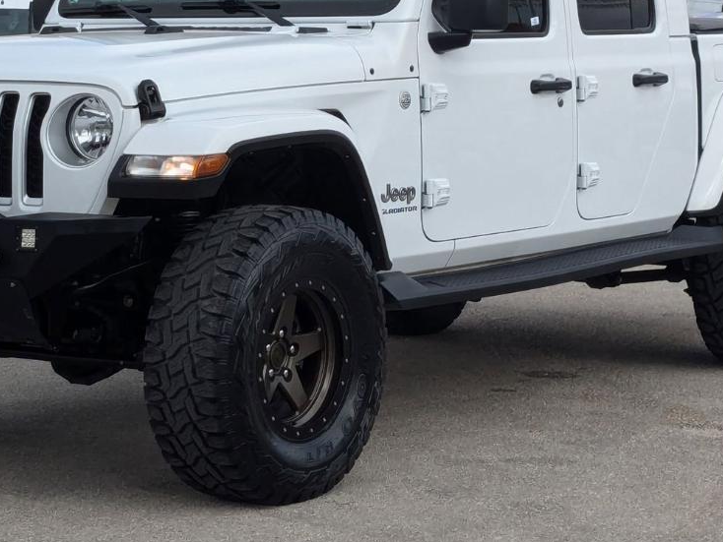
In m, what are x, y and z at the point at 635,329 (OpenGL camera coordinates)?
(1.35, -0.28, -9.69)

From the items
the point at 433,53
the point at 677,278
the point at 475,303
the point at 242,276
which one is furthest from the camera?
the point at 475,303

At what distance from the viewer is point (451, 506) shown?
6005mm

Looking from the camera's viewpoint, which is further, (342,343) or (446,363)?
(446,363)

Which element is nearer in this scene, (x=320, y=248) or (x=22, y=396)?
(x=320, y=248)

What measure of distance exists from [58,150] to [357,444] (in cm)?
134

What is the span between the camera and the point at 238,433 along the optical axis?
18.6 feet

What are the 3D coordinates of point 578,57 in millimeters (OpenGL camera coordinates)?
(839, 827, -7484)

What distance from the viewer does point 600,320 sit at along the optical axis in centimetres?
995

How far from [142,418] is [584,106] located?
208cm

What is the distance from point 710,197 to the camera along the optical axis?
8.13 meters

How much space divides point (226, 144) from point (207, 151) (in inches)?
3.4

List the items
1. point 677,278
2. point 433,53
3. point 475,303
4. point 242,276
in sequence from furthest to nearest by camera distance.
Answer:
point 475,303 > point 677,278 > point 433,53 > point 242,276

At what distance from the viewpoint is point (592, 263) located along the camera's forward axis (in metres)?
7.40

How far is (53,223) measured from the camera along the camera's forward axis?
5.50 meters

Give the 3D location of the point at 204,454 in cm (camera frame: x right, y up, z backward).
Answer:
(-46, -54, -570)

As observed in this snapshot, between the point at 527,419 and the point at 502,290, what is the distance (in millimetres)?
700

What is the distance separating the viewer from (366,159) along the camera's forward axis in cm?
640

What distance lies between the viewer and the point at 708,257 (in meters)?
8.25

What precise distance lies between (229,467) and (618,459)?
5.24ft

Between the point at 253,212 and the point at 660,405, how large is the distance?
245 centimetres

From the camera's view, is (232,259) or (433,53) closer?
(232,259)

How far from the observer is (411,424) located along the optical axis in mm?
7272
